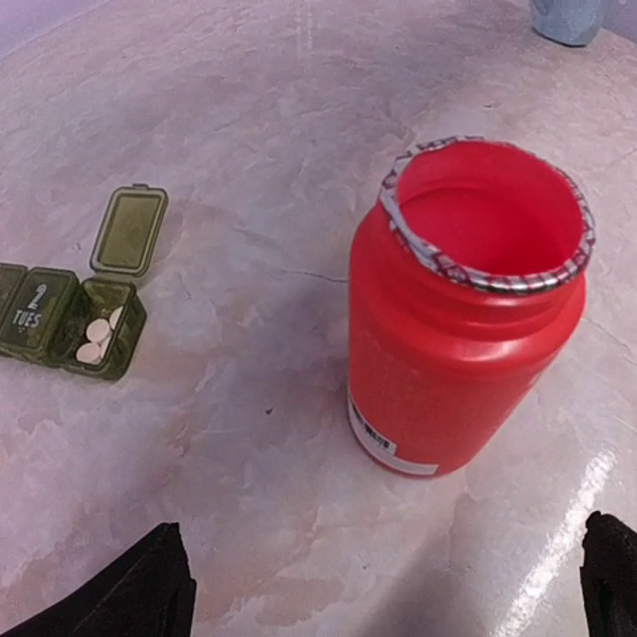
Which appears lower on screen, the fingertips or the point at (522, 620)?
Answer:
The point at (522, 620)
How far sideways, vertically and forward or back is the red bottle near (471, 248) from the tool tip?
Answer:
Right 2.0 cm, then up 5.5 cm, then forward 4.0 cm
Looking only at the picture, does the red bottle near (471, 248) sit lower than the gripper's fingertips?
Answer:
No
